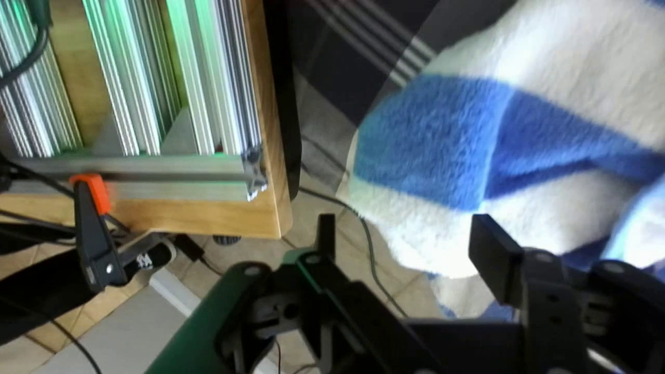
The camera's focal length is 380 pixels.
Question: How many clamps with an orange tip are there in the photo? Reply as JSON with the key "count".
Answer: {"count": 1}

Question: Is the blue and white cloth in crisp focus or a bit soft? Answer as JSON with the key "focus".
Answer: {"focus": "a bit soft"}

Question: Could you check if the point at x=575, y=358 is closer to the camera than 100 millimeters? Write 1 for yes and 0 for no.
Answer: 1

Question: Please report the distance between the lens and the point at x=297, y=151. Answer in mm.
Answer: 415

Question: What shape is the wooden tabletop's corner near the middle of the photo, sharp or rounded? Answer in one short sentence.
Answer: The corner of the wooden tabletop is slightly rounded.

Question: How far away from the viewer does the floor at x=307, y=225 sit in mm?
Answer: 1262

